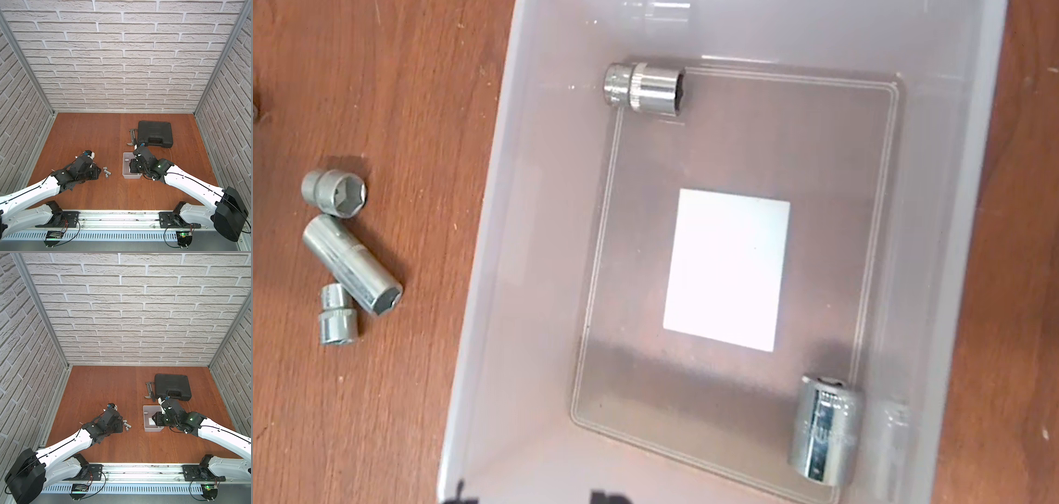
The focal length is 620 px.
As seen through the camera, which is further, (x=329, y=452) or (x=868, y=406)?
(x=329, y=452)

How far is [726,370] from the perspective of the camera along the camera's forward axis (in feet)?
0.712

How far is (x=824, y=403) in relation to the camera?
7.68 inches

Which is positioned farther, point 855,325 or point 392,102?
point 392,102

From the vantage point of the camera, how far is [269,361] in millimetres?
271

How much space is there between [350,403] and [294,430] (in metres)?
0.036

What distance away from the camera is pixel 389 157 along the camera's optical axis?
0.254 meters

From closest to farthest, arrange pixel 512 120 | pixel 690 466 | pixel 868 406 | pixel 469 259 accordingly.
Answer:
1. pixel 512 120
2. pixel 868 406
3. pixel 690 466
4. pixel 469 259

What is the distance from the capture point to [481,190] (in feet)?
0.789

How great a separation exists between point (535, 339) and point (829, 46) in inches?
4.72

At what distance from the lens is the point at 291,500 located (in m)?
0.267

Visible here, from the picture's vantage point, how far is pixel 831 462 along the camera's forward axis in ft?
0.641

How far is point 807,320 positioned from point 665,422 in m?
0.057

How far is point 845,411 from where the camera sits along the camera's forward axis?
195 millimetres

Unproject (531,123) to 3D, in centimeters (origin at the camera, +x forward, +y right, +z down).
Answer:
(17.0, -3.6, -3.4)

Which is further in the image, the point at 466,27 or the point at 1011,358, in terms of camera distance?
the point at 466,27

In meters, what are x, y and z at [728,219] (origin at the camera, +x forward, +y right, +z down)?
(0.216, 0.022, -0.011)

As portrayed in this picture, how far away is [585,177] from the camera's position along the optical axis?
0.213 meters

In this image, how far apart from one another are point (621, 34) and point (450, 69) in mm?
88

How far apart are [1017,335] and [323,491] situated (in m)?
0.264

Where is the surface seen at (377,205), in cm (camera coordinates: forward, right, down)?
(25.6, -12.2, -1.9)

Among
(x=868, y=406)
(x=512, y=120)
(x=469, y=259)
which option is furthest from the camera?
(x=469, y=259)

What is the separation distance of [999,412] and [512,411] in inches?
5.47
